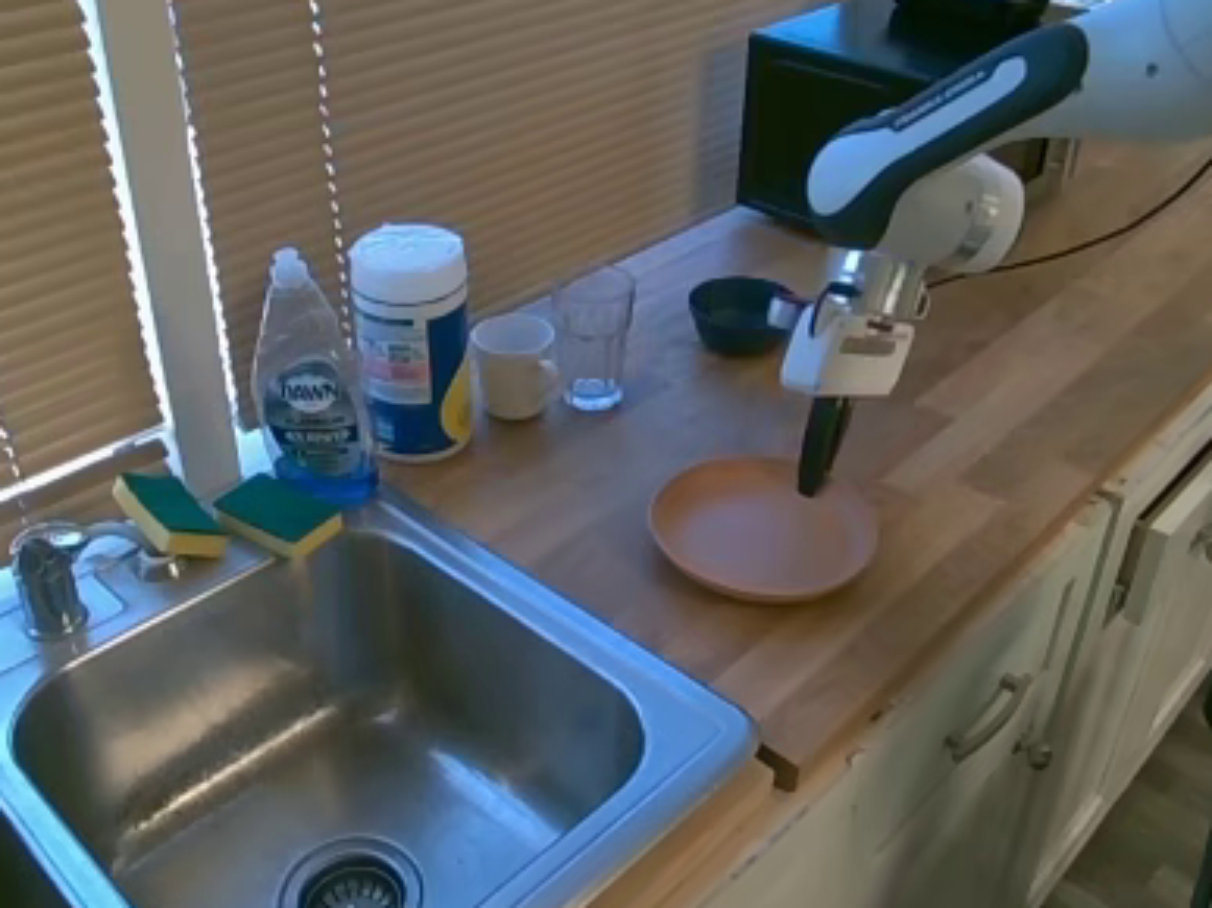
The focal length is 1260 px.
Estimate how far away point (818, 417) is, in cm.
112.5
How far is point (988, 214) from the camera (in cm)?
97.9
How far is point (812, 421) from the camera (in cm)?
112.9
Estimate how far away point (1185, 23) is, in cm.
76.5
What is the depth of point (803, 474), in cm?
114.5
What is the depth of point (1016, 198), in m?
0.989
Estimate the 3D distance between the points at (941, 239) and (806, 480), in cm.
26.8
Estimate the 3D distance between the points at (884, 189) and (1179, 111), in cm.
20.2
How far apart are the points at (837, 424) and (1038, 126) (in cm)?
35.7
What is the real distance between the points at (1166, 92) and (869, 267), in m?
0.314
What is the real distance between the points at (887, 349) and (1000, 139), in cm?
32.4
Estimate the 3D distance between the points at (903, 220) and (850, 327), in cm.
13.2
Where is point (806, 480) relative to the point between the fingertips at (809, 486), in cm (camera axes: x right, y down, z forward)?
-0.5, -0.6, -0.7
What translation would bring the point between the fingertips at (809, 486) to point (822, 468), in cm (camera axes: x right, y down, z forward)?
0.7, -1.9, -1.9
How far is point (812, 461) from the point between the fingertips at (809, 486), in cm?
2.8
